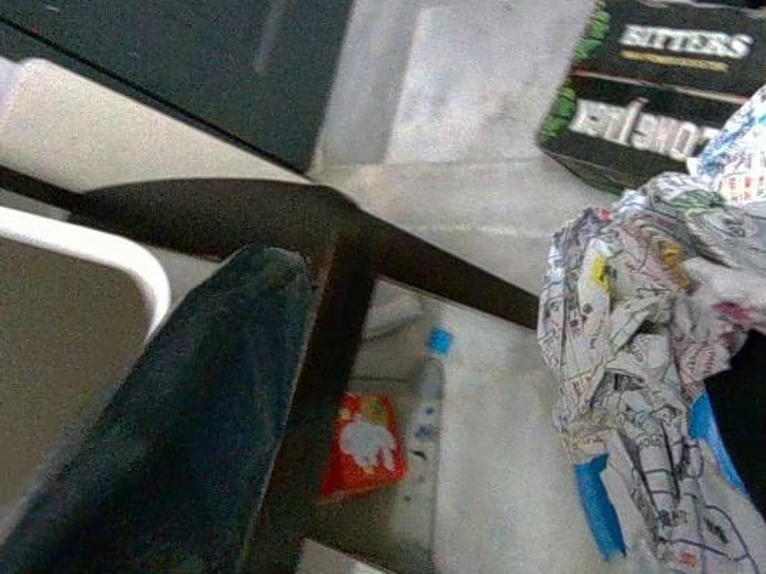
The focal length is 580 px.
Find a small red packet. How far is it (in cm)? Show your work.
Pixel: (367, 463)
Endpoints: (363, 394), (363, 491)
Apparent span = 491 - 394 = 97 px
Real span ≈ 11.5 cm
Distance from the camera = focal length * real span / apparent span = 580 * 11.5 / 97 = 68.8 cm
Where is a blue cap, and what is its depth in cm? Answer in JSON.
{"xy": [440, 338], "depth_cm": 76.6}
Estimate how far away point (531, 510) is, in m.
0.663
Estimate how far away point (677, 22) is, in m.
0.566
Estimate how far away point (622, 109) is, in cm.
58.0
